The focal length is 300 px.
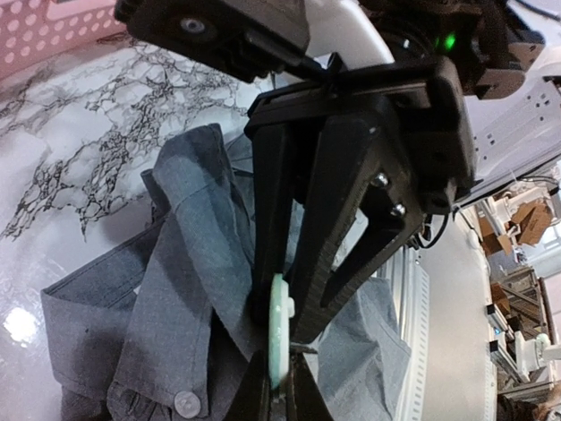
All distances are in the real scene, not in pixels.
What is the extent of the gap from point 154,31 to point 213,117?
0.715 ft

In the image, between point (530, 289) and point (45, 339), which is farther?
point (530, 289)

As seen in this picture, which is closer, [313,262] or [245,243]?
[313,262]

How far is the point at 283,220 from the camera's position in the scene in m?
0.112

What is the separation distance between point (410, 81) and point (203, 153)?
3.35 inches

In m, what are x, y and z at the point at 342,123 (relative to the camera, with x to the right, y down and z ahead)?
(0.020, -0.029, 0.097)

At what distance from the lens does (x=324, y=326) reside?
0.382 ft

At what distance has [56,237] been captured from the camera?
156 millimetres

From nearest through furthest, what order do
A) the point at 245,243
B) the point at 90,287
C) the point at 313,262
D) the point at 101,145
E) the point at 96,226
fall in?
the point at 313,262 → the point at 245,243 → the point at 90,287 → the point at 96,226 → the point at 101,145

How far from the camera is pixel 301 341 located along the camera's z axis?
110mm

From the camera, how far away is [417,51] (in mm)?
124

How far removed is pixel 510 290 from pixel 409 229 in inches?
155.23

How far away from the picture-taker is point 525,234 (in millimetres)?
3225

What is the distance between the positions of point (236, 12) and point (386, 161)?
0.229 ft

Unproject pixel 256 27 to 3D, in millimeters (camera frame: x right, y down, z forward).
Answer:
(-6, -49, 71)

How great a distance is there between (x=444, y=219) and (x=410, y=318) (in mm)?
314

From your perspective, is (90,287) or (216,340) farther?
(90,287)

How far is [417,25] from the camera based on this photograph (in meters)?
0.128

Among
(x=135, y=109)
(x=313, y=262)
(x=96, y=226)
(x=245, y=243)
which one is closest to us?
(x=313, y=262)

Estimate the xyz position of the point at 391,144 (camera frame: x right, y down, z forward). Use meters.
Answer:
(0.040, -0.023, 0.103)

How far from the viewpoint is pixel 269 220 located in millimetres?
110

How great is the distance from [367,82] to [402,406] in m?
0.376

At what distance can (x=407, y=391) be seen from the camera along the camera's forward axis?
0.326 metres
